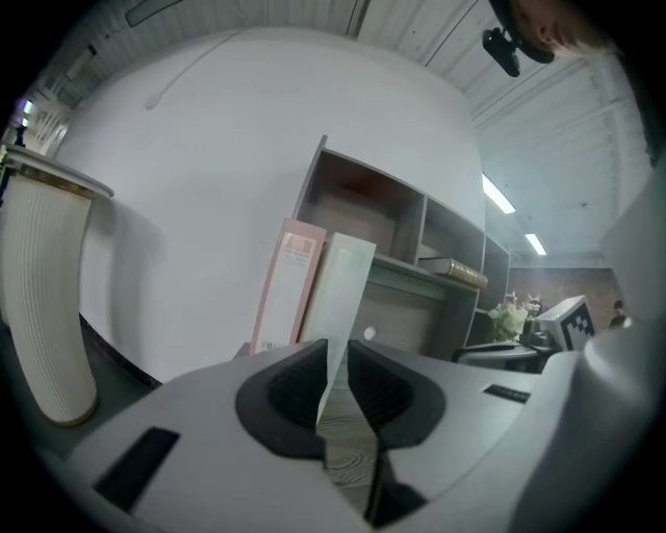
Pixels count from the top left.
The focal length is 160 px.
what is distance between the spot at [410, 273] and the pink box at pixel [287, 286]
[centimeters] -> Around 35.8cm
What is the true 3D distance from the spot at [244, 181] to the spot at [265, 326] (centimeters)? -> Around 45.3cm
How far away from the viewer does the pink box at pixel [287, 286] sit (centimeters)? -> Around 18.9cm
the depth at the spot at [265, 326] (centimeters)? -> Around 18.5cm
